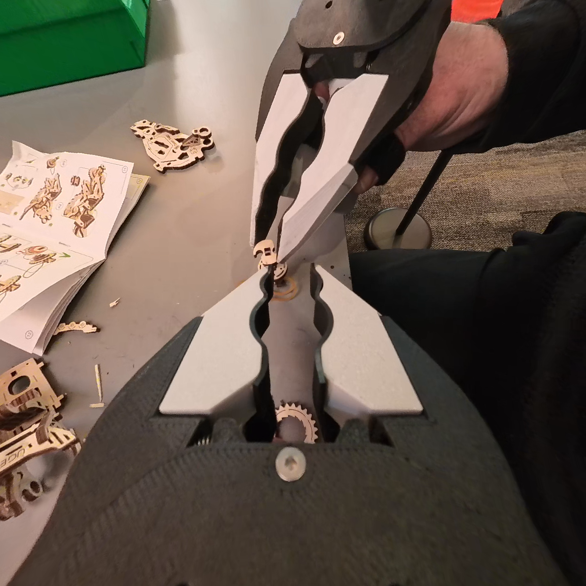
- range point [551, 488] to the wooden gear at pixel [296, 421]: 13 centimeters
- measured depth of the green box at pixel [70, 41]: 26 centimeters
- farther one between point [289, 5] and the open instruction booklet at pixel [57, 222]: point [289, 5]
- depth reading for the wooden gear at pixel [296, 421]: 16 centimeters
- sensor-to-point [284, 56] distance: 15 centimeters
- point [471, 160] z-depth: 104 centimeters
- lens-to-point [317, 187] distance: 13 centimeters
